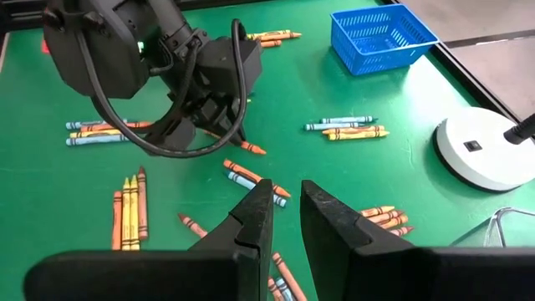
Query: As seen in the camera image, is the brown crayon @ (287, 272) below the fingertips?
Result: Yes.
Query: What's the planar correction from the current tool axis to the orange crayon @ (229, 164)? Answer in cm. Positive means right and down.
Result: [-5.6, 8.6]
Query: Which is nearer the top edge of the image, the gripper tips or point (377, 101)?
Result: Point (377, 101).
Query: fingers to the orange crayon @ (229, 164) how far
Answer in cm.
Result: 24.4
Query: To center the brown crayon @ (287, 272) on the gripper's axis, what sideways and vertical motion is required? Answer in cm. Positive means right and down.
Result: [1.2, 16.6]
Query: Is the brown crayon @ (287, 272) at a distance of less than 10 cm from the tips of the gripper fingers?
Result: No.
